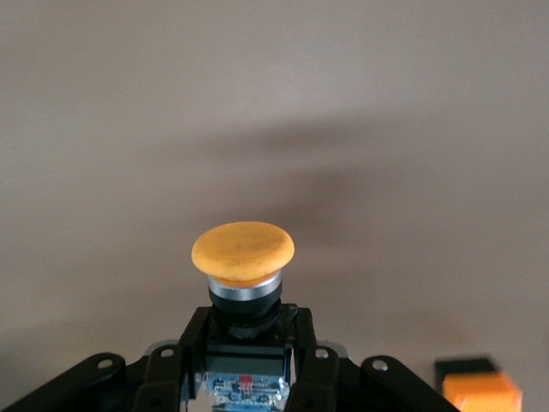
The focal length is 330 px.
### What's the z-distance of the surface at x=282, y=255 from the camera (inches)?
The depth is 5.0 in.

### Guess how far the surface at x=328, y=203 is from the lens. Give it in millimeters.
385 mm.

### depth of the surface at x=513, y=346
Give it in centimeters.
Approximately 42.3 cm.

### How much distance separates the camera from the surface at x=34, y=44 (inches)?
It's roughly 14.0 in from the lens.

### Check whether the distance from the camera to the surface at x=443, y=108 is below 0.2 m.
No.

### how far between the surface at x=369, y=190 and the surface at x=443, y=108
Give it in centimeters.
Approximately 11.5 cm.

